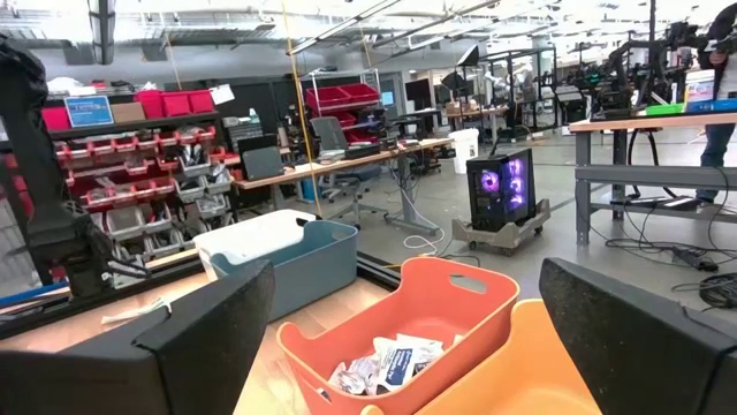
Getting the TCP in line with the orange bin near <433, 309> takes 6.4 centimeters right and 21.0 centimeters down.
The fingertips would draw level with the orange bin near <433, 309> after a forward move of 27.5 centimeters.
